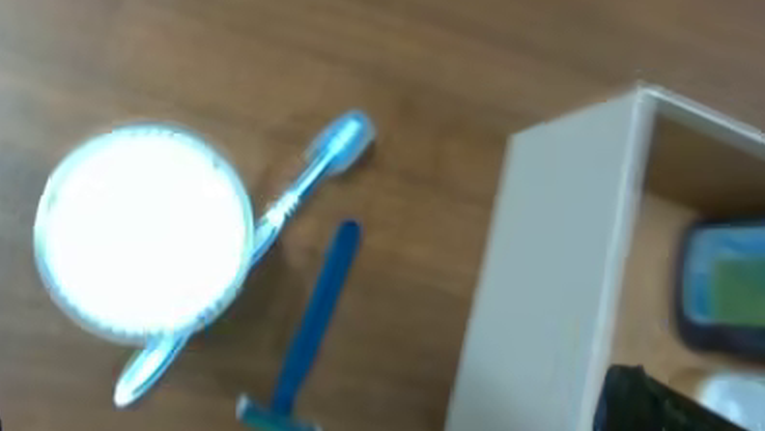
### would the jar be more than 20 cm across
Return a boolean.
false

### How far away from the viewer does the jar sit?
23.4 cm

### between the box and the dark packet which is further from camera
the dark packet

